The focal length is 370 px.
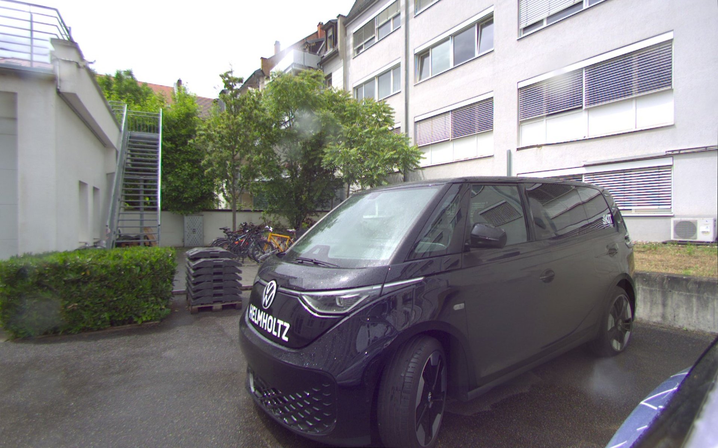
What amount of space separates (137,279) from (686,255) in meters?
9.37

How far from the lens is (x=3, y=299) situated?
4.62 m

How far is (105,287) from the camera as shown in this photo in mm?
5027

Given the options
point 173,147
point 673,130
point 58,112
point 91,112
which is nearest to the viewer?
point 58,112

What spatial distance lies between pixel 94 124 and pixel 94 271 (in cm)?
544

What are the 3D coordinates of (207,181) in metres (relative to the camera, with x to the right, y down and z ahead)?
(-7.07, -1.77, 17.91)

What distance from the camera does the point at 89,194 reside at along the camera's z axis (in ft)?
34.0

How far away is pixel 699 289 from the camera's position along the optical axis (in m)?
4.79

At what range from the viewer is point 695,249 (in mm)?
7787

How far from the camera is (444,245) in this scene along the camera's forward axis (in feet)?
8.82

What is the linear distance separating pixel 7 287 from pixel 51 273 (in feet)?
1.55

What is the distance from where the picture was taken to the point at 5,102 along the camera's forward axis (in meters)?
6.59

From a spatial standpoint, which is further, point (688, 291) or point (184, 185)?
point (184, 185)

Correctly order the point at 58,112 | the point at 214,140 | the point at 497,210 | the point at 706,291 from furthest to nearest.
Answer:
the point at 214,140
the point at 58,112
the point at 706,291
the point at 497,210

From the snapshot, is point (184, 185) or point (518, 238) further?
point (184, 185)

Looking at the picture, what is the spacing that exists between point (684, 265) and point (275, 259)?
6.10 meters

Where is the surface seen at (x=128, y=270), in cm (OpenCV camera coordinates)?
(-316, 68, 519)

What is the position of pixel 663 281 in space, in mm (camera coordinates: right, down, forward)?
(4261, 819, 5122)

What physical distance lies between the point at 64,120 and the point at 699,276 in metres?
10.4

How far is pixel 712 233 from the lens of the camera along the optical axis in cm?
844

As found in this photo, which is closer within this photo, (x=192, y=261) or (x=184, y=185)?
(x=192, y=261)

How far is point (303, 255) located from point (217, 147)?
11.5 metres

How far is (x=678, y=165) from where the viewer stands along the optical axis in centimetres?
923
